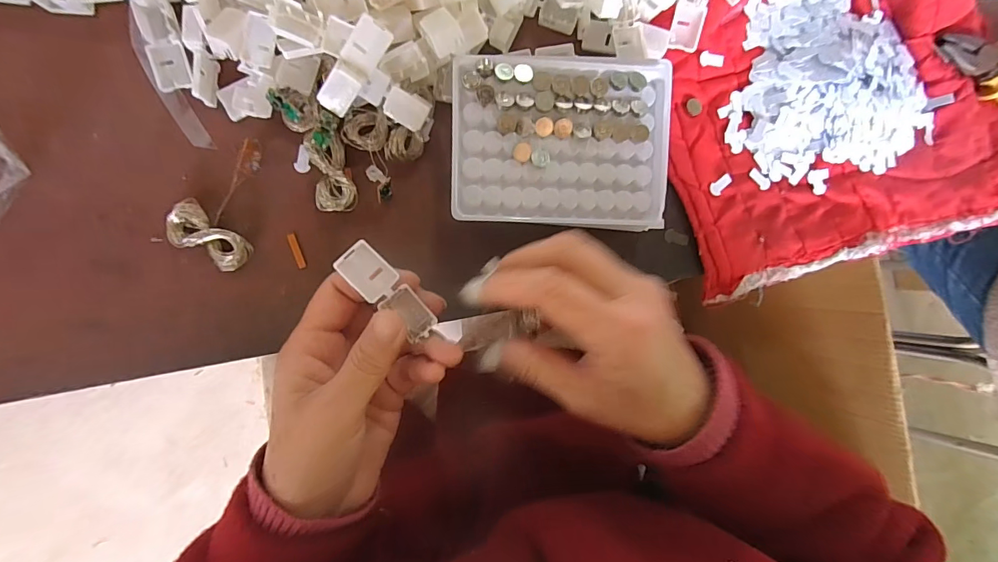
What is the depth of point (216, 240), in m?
0.259
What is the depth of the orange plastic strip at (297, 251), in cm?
27.4
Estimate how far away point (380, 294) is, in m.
0.213
